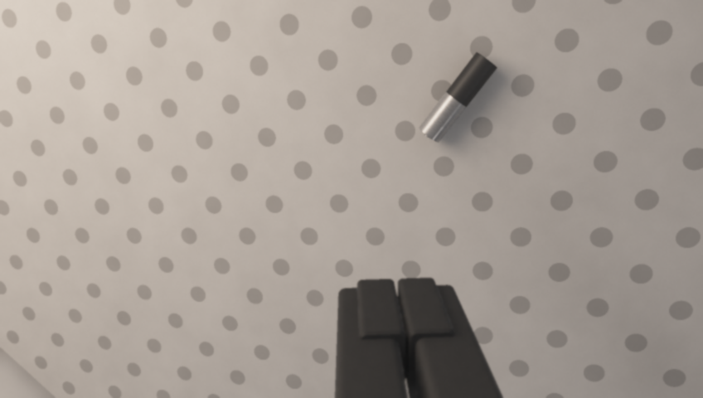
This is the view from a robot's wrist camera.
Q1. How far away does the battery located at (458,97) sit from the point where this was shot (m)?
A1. 0.336 m.

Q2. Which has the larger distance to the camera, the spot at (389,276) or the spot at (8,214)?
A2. The spot at (8,214).

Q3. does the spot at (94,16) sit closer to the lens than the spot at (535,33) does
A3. No.

